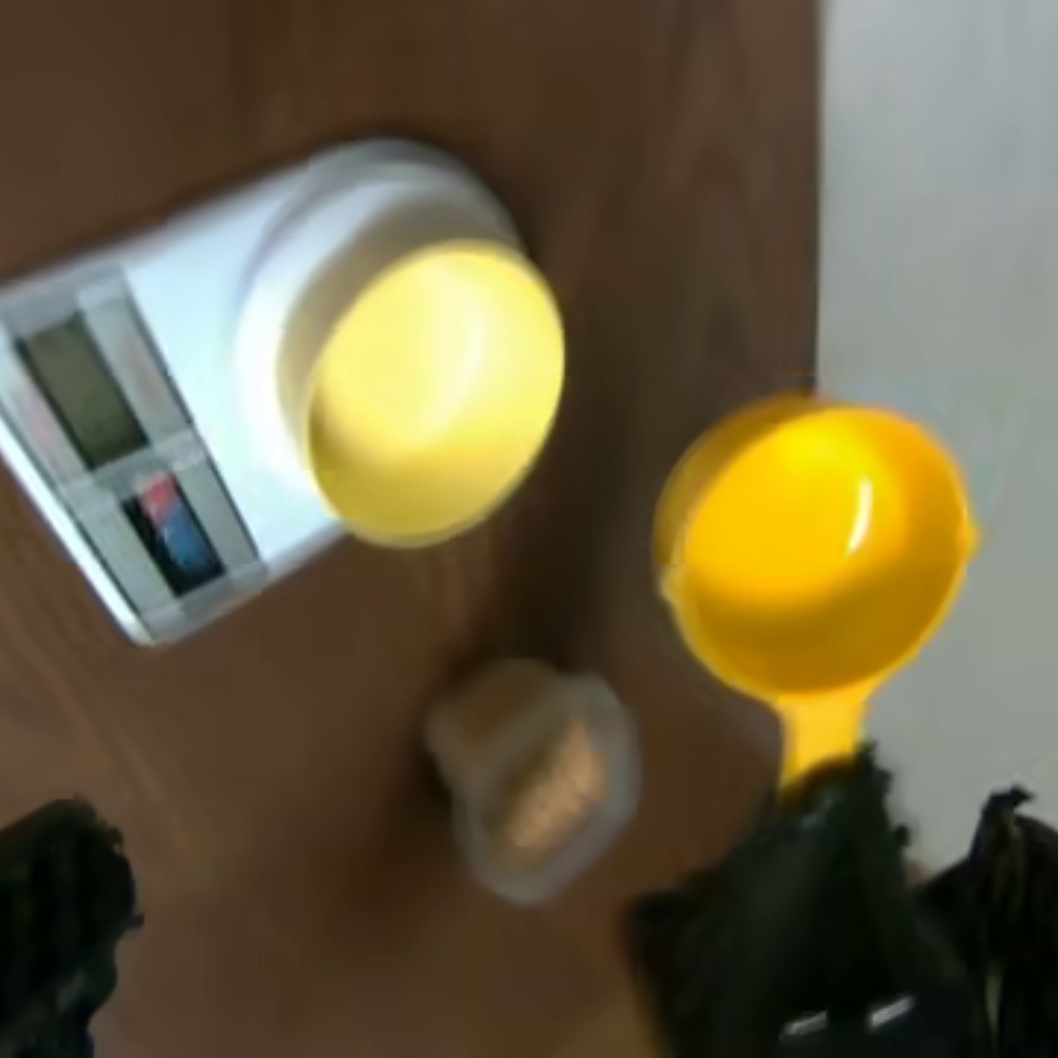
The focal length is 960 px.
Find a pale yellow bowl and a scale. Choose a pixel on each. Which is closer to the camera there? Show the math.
Pale yellow bowl: at (436, 377), depth ≈ 40.7 cm
Scale: at (121, 362), depth ≈ 33.6 cm
Compare the depths: 33.6 < 40.7
Answer: scale
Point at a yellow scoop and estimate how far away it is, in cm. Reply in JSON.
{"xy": [821, 612], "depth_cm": 22.3}
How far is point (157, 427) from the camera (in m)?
0.356
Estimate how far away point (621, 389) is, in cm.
56.2
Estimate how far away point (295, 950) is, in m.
0.598
